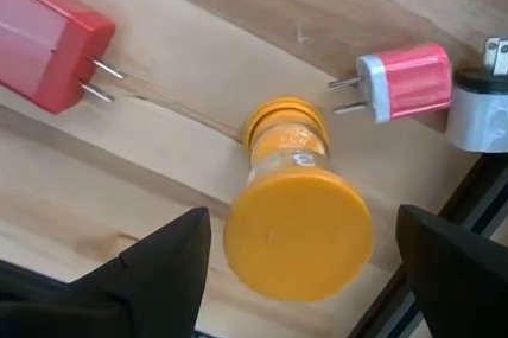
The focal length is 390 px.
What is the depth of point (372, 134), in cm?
20.3
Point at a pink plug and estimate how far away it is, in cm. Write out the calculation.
Location: (406, 82)
Edge pixels: (385, 51), (399, 118)
Apparent size = √((399 − 385)² + (118 − 51)²) = 68 px
True size ≈ 3.0 cm
Distance = focal length × true size / apparent size = 390 × 3.0 / 68 = 17.2 cm
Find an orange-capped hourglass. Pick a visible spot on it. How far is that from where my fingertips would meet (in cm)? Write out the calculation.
Where the fingertips would meet: at (311, 219), depth ≈ 10.9 cm
Orange-capped hourglass: at (297, 223), depth ≈ 10.3 cm
Ahead = object depth − fingertip depth = 10.3 − 10.9 = -0.6 cm
Right of the fingertips ≈ -0.4 cm
Down from the fingertips ≈ 0.0 cm
Total distance = √(ahead² + right² + down²) = √((-0.6)² + (-0.4)² + 0.0²) = 0.7 cm
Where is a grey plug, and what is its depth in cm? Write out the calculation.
Location: (489, 114)
Edge pixels: (481, 152), (500, 38)
Apparent size = √((500 − 481)² + (152 − 38)²) = 116 px
True size ≈ 5.1 cm
Distance = focal length × true size / apparent size = 390 × 5.1 / 116 = 17.1 cm
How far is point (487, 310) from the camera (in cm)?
7.0
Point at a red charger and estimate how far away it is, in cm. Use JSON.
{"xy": [19, 40], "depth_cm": 15.5}
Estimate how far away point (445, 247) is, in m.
0.082
